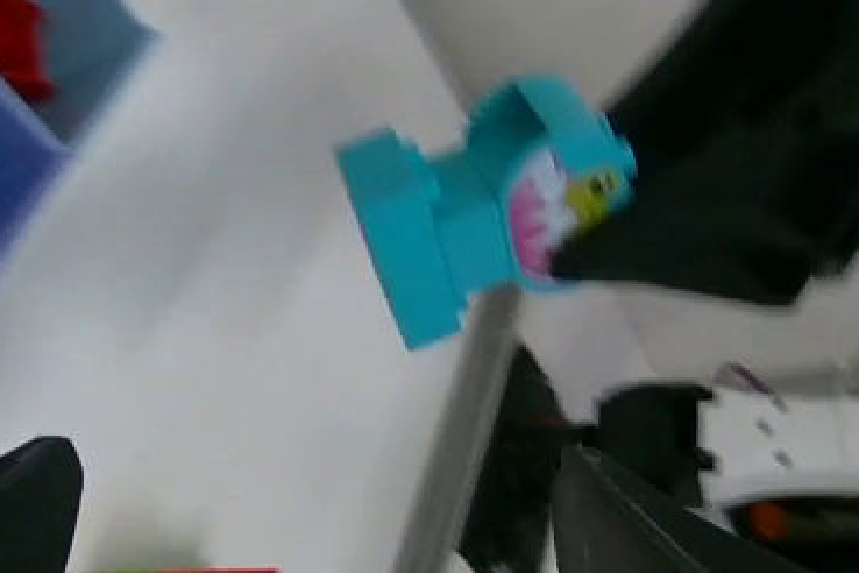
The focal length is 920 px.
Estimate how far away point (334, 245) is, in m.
0.556
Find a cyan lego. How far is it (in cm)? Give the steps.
Position in the image: (466, 215)
Opposite edges: (372, 250), (632, 150)
Size in pixels = √((632 − 372)² + (250 − 150)²) = 279 px
Real size ≈ 7.9 cm
Depth = focal length × real size ÷ size in pixels = 920 × 7.9 ÷ 279 = 26.1 cm
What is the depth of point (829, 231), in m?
0.275
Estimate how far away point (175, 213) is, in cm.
45.1
